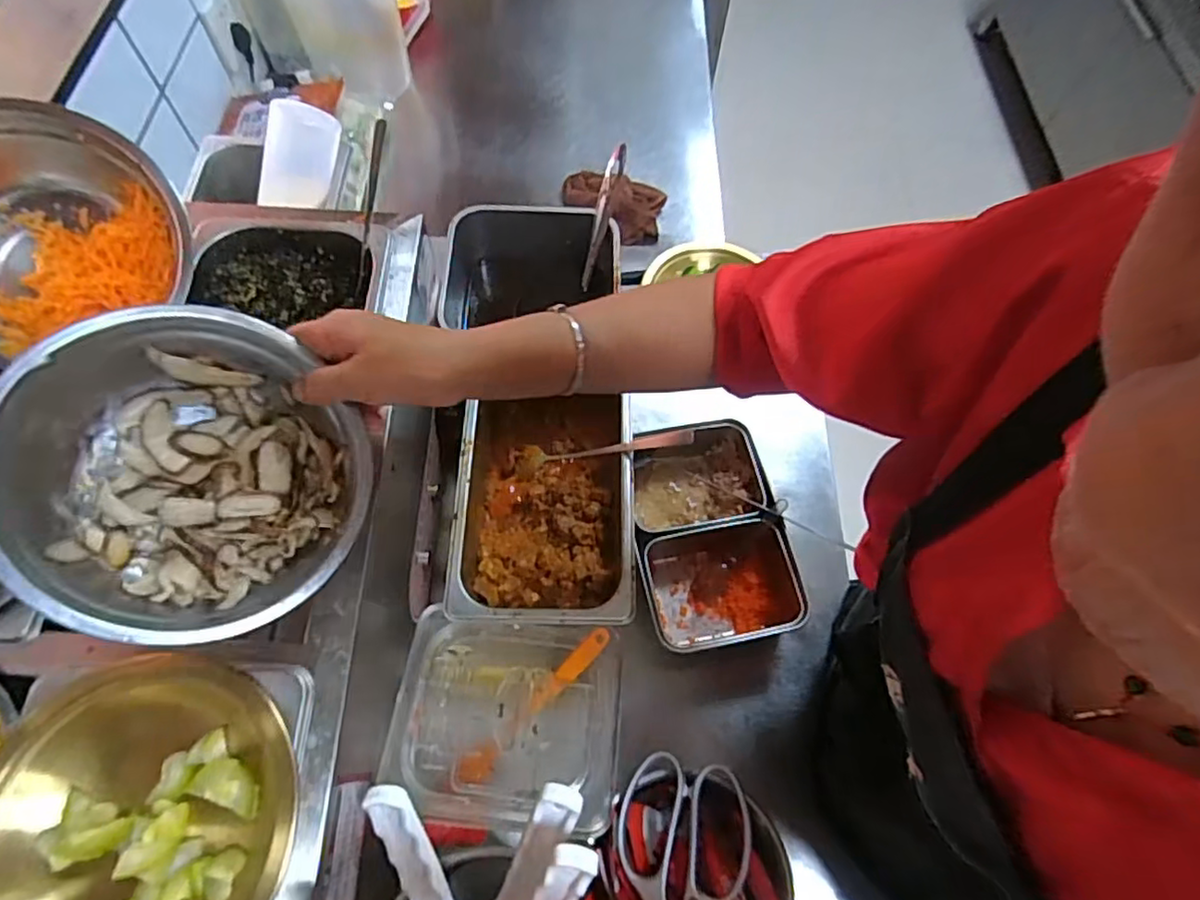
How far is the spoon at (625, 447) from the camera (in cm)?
61.6
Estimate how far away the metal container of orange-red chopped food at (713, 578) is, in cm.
62.1
